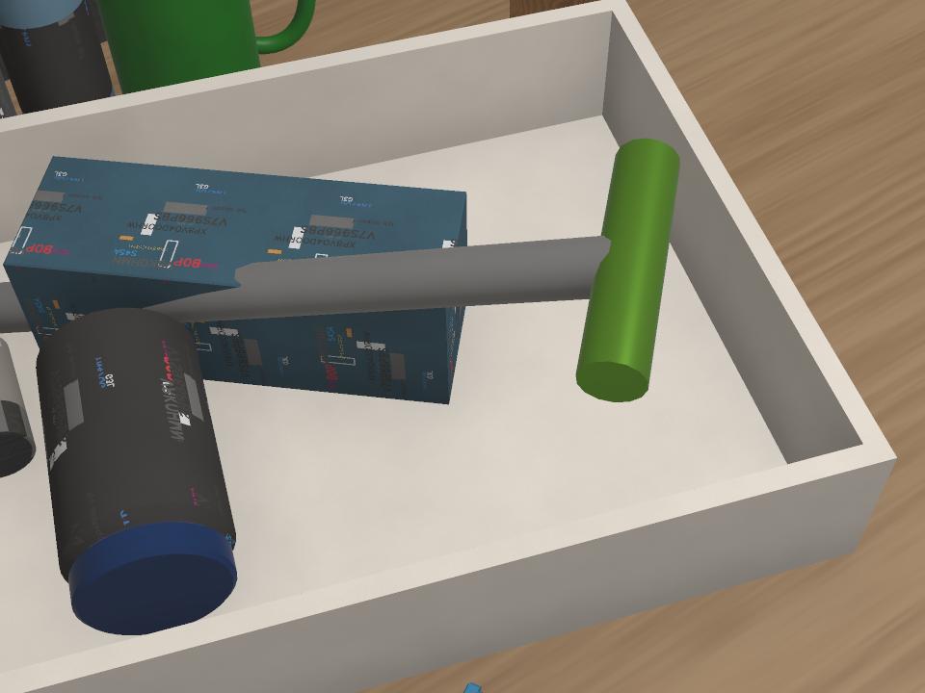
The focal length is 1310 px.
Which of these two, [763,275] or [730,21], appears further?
[730,21]

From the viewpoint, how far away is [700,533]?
1.675 ft

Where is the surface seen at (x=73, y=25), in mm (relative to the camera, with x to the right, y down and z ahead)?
(-201, -166, 681)

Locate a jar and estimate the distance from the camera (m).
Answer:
(134, 473), 0.512 m

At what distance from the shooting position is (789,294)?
561 millimetres

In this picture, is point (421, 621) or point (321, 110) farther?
point (321, 110)

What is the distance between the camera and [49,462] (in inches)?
21.23

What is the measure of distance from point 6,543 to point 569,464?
0.25 meters

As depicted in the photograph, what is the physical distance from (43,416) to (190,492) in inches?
3.33

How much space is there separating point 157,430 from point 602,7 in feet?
1.07

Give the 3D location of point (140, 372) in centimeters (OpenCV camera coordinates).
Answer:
(-13.4, 1.1, 54.4)

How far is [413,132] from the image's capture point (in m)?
0.70

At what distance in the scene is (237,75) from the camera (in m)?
0.65

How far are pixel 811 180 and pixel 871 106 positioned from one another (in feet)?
0.24

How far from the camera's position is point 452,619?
1.661 feet

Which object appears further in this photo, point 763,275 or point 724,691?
point 763,275

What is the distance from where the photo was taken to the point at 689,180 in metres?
0.63

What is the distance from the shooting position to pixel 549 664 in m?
0.54

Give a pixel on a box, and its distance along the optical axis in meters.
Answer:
(221, 230), 0.585 meters
